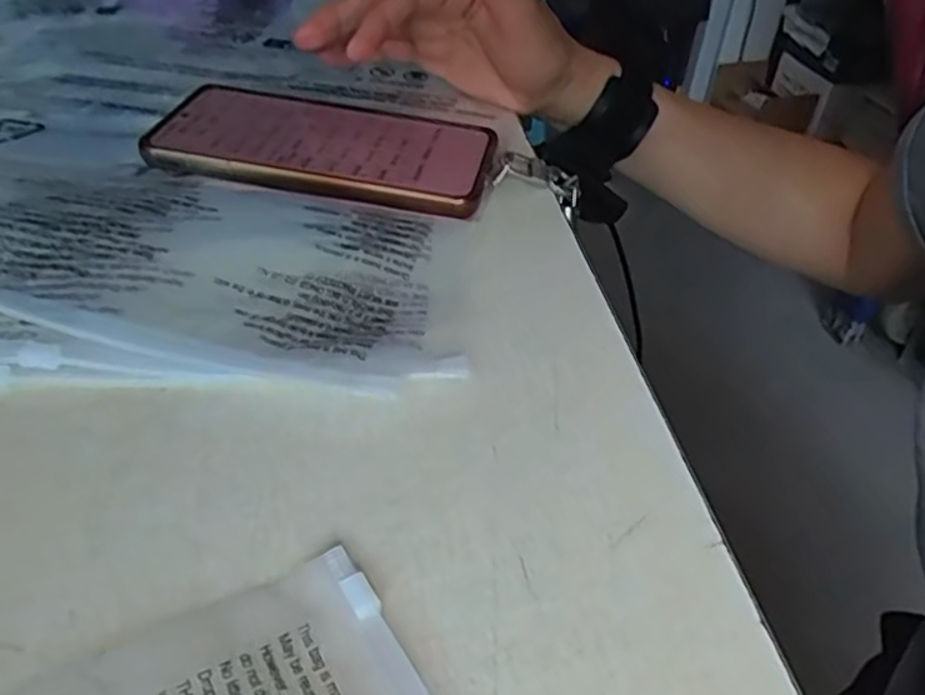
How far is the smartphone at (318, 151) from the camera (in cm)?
35.9
